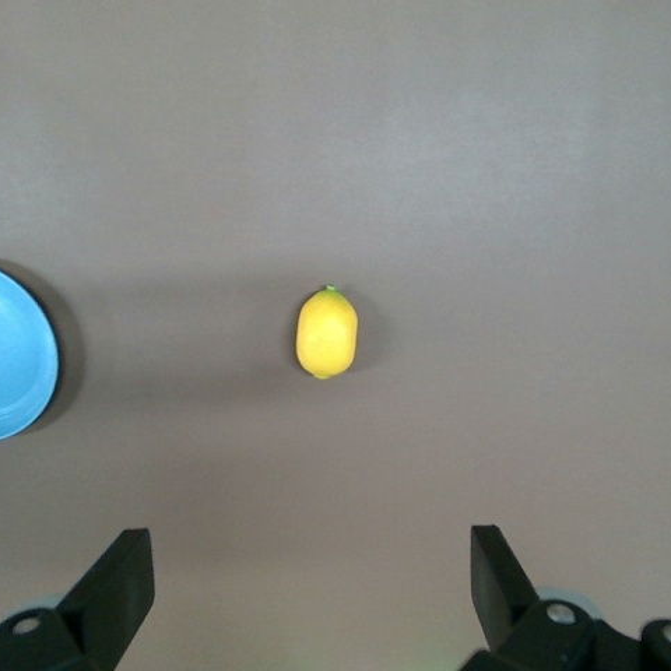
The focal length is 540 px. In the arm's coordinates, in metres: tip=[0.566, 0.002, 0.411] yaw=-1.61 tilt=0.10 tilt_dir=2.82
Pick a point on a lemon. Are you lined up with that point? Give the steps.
Lemon: at (327, 318)
Going straight down, the gripper lands at: (343, 322)
Offset right in the picture ≈ -0.014 m
Offset up in the picture ≈ 0.004 m
Picture right, in the arm's axes = (cos(yaw), sin(yaw)) = (cos(-1.61), sin(-1.61)) = (-0.039, -0.999)
Picture up, in the arm's axes = (-sin(yaw), cos(yaw)) = (0.999, -0.039)
Move = offset right * picture right + offset up * picture up = -0.014 * (-0.039, -0.999) + 0.004 * (0.999, -0.039) = (0.005, 0.014) m
New position = tip + move = (0.566, 0.002) + (0.005, 0.014) = (0.571, 0.016) m
Distance to move = sqrt(0.005^2 + 0.014^2) = 0.015 m
Lined up (within 0.02 m)? 0.015 < 0.02, so yes
